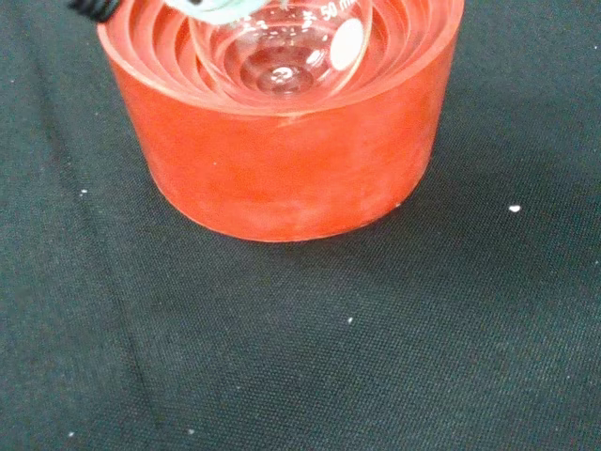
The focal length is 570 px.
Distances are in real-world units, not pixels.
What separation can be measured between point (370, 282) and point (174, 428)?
0.060m

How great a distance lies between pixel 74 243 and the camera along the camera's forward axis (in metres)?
0.161

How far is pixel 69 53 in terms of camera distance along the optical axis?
0.696 ft

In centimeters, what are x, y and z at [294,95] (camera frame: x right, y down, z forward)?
(-0.2, -3.5, 15.4)

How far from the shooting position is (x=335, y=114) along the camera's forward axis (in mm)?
125

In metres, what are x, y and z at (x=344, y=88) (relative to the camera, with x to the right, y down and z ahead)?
(0.011, -0.036, 0.152)

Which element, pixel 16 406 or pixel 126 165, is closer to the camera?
pixel 16 406

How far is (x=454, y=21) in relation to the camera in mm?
141

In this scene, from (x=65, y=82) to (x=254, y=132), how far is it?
0.355ft

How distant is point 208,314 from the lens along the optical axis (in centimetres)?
14.7

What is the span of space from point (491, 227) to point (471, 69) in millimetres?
69

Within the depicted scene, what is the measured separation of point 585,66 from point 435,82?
93mm

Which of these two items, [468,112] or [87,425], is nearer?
[87,425]

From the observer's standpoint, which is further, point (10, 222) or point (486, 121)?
point (486, 121)

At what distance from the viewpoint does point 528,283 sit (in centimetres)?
15.0

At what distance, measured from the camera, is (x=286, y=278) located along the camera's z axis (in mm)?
152

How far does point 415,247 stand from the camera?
158 mm

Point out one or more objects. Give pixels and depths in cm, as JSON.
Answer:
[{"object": "stand", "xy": [282, 149], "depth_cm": 13.2}]
